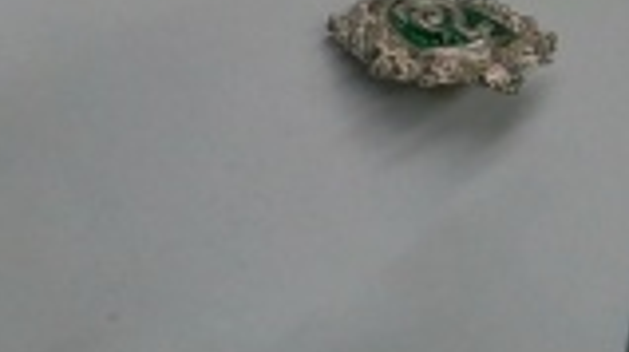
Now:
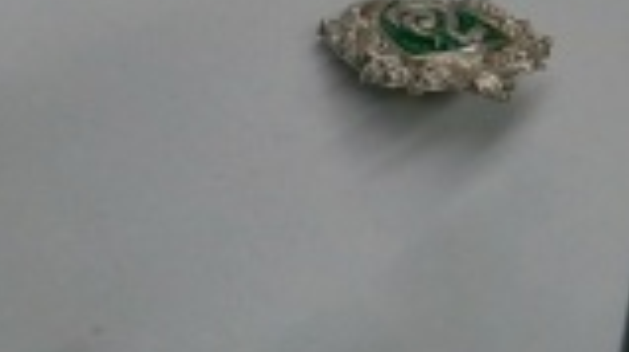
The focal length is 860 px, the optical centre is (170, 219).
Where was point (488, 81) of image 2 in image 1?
[496, 74]
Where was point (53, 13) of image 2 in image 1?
[63, 6]
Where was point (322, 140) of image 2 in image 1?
[330, 133]
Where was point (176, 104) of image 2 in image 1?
[185, 97]
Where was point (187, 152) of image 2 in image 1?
[197, 144]
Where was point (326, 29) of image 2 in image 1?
[334, 25]
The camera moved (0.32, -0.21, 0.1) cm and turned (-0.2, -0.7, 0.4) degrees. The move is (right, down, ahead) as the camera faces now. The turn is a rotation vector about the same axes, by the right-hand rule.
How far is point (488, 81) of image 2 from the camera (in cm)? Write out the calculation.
Match in image 1: (496, 74)
Lens distortion: small
Corrected for the turn = (496, 74) rotated by (0.2, 0.7, -0.4) degrees = (507, 68)
Disparity in x = 507 - 488 = 19 px
Pixels from centre = 507 - 170 = 337 px
Depth = (focal length * move right - pixels from centre * move ahead) / disparity = (860 * 0.32 - 337 * 0.1) / 19 = (275.2 - 33.7) / 19 = 241.5 / 19 = 12.7 cm
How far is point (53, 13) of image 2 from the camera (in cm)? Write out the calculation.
Match in image 1: (63, 6)
Lens distortion: small
Corrected for the turn = (63, 6) rotated by (0.2, 0.7, -0.4) degrees = (72, 4)
Disparity in x = 72 - 53 = 19 px
Pixels from centre = 72 - 170 = -98 px
Depth = (focal length * move right - pixels from centre * move ahead) / disparity = (860 * 0.32 - (-98) * 0.1) / 19 = (275.2 - (-9.8)) / 19 = 285 / 19 = 15.0 cm
